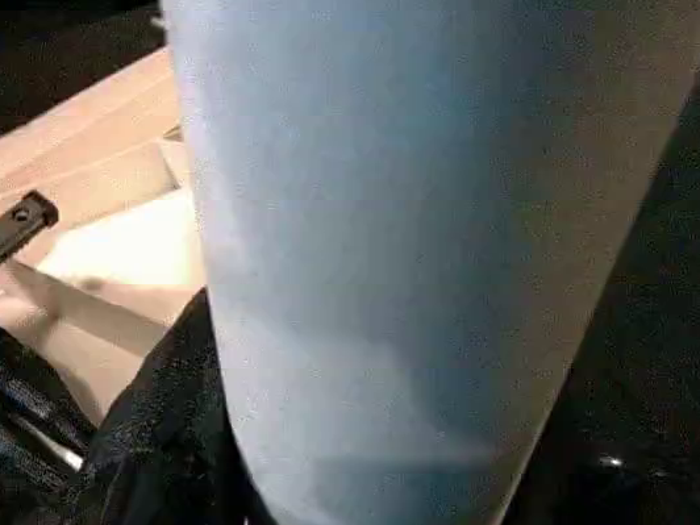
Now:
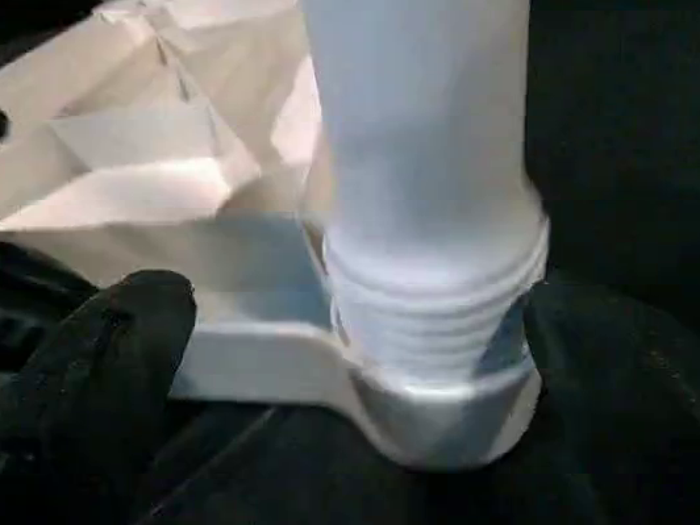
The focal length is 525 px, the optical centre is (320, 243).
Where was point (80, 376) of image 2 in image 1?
on the gripper
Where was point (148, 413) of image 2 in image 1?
on the gripper
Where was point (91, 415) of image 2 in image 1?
on the gripper
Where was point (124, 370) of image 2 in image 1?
on the gripper
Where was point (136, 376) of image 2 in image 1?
on the gripper
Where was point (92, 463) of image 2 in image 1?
on the gripper
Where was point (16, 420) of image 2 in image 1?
on the gripper
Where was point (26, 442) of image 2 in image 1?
on the gripper
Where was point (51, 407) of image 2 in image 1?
on the gripper
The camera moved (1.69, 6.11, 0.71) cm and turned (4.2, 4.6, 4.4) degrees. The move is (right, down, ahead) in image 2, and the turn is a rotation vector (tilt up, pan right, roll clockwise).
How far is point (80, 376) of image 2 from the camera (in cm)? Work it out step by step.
In image 1: it moves with the camera, so can't triangulate
Depth by eye ~ 6.5 cm
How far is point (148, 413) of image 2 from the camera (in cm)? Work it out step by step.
In image 1: it moves with the camera, so can't triangulate
Depth by eye ~ 7.9 cm
